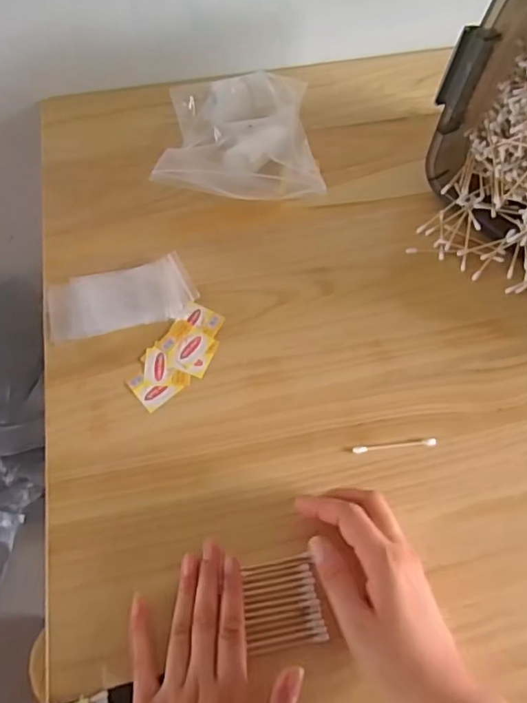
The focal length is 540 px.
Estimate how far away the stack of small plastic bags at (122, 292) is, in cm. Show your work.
Edge pixels: (46, 319), (191, 282)
Physical span ≈ 15.2 cm
Apparent span = √((191 − 46)² + (319 − 282)²) = 150 px
Depth = focal length × physical span ÷ apparent span = 540 × 15.2 ÷ 150 = 54.7 cm
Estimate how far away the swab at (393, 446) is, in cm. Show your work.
Edge pixels: (350, 451), (437, 441)
Physical span ≈ 7.6 cm
Apparent span = √((437 − 350)² + (451 − 441)²) = 88 px
Depth = focal length × physical span ÷ apparent span = 540 × 7.6 ÷ 88 = 46.6 cm
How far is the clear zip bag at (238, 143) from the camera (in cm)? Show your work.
Edge pixels: (150, 178), (323, 178)
Physical span ≈ 20.8 cm
Apparent span = 323 − 150 = 173 px
Depth = focal length × physical span ÷ apparent span = 540 × 20.8 ÷ 173 = 64.9 cm
